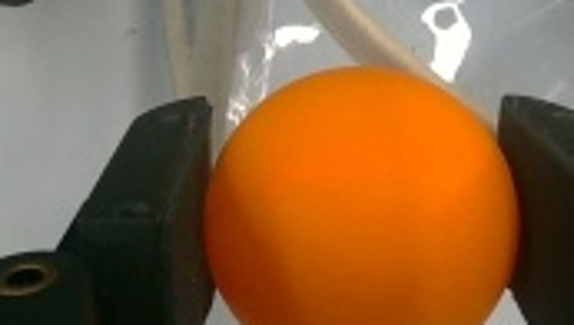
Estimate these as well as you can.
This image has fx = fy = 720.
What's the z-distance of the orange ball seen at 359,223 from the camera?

Approx. 8.7 cm

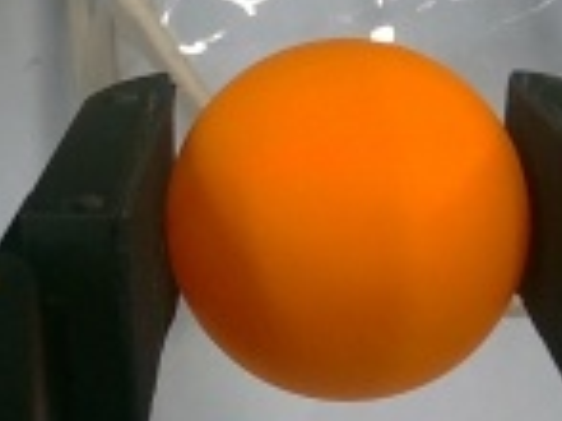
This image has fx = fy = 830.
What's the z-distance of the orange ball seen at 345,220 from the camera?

Approx. 8.8 cm

